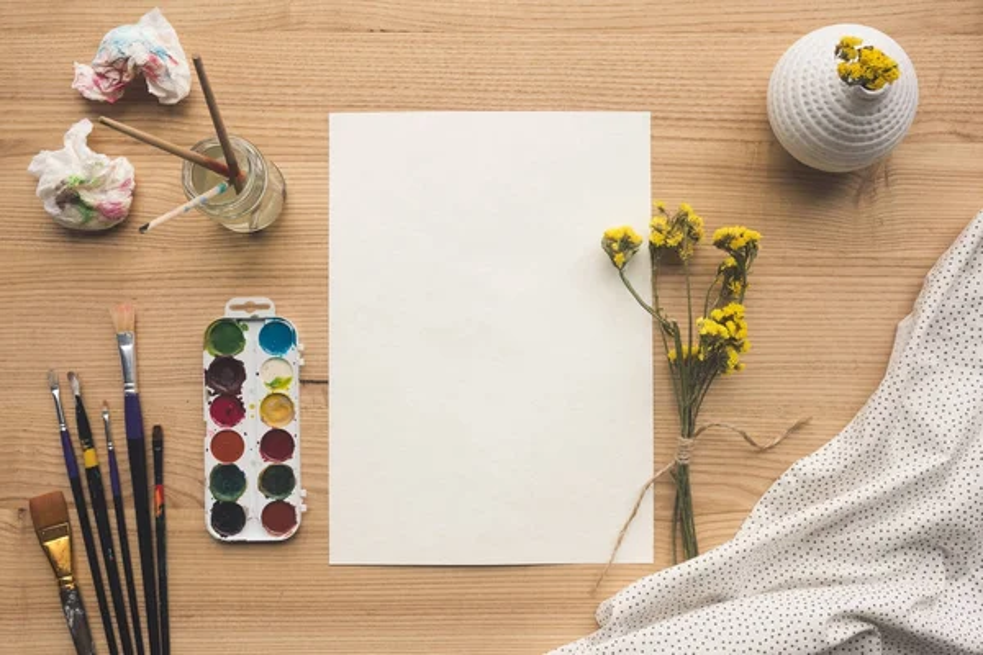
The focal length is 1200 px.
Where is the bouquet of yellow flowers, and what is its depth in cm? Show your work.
Position in the image: (697, 331)
Edges: (690, 207), (697, 554)
Apparent size = √((697 − 690)² + (554 − 207)²) = 347 px
True size ≈ 22.7 cm
Depth = focal length × true size / apparent size = 1200 × 22.7 / 347 = 78.5 cm
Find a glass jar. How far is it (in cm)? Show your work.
Position in the image: (253, 192)
Edges: (185, 161), (279, 212)
Apparent size = √((279 − 185)² + (212 − 161)²) = 107 px
True size ≈ 6.8 cm
Depth = focal length × true size / apparent size = 1200 × 6.8 / 107 = 76.3 cm
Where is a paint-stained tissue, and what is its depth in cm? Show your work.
Position in the image: (135, 61)
Edges: (76, 76), (182, 53)
Apparent size = √((182 − 76)² + (76 − 53)²) = 108 px
True size ≈ 7.2 cm
Depth = focal length × true size / apparent size = 1200 × 7.2 / 108 = 80.0 cm
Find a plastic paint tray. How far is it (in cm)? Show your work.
Position in the image: (253, 424)
Edges: (251, 298), (253, 541)
Apparent size = √((253 − 251)² + (541 − 298)²) = 243 px
True size ≈ 16.2 cm
Depth = focal length × true size / apparent size = 1200 × 16.2 / 243 = 80.0 cm
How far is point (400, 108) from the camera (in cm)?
80.7
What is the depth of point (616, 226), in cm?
80.6
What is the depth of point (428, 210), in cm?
80.7
